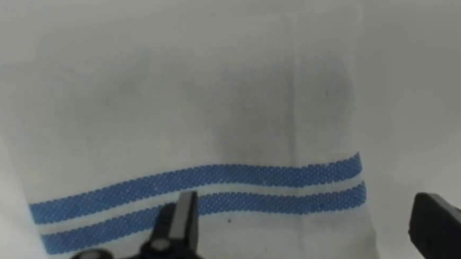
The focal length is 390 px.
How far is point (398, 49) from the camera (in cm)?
18.2
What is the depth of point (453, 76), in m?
0.188
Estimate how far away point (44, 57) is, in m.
0.174
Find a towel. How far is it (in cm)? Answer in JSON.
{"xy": [187, 97], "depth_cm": 18.3}
